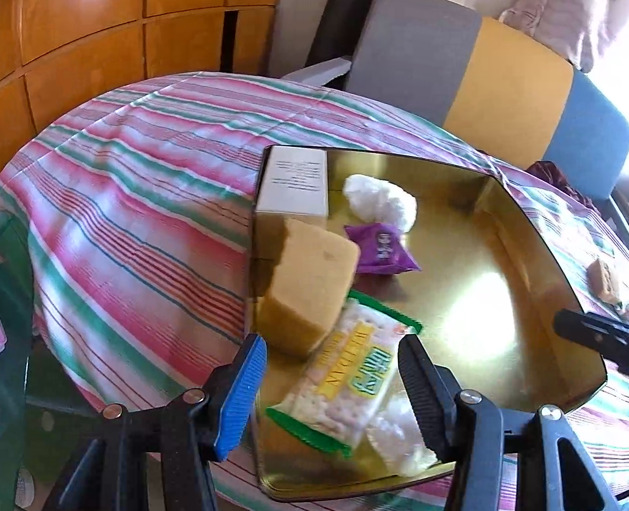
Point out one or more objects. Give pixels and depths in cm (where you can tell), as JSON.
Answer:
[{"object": "gold tray", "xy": [547, 263], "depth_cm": 22.6}, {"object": "wrapped biscuit", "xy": [603, 279]}, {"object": "tan sponge block", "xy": [310, 290], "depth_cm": 16.4}, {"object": "green-edged cracker pack", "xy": [348, 376], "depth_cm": 16.1}, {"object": "white crumpled bag", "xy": [380, 203], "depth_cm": 26.4}, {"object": "purple snack packet", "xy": [380, 250], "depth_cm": 22.1}]

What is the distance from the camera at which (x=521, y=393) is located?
0.18 m

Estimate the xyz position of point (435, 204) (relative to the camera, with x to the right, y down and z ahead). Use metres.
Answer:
(0.144, -0.061, 0.323)

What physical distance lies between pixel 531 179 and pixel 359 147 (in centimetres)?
41.3

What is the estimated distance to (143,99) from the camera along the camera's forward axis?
0.45m

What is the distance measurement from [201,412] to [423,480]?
11.1 cm

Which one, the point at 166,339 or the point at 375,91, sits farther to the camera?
the point at 375,91

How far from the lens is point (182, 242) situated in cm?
24.1

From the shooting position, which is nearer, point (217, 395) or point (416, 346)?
point (217, 395)

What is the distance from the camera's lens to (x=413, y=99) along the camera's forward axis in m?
0.86

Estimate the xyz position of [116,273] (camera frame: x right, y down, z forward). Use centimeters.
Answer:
(-17.1, 1.5, 20.8)

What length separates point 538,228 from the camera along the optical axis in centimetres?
34.0

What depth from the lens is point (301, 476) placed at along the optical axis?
13.7 cm

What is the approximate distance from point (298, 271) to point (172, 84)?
600 millimetres

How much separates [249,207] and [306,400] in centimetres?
19.3

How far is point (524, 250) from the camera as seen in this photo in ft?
0.85

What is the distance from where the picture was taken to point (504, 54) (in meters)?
0.64

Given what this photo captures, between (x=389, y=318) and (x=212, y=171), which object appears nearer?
(x=389, y=318)
